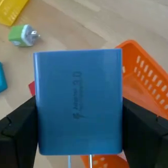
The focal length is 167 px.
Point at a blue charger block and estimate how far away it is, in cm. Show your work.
Position in the image: (78, 106)
Edge pixels: (77, 50), (81, 154)
Size in the image = sqrt((81 - 77)^2 + (154 - 50)^2) = 104 px
Actual size ≈ 5.1 cm
Distance = focal length * actual size / size in the image = 167 * 5.1 / 104 = 8.2 cm
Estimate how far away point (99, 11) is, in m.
0.288
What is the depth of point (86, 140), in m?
0.081
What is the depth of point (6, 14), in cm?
33.5
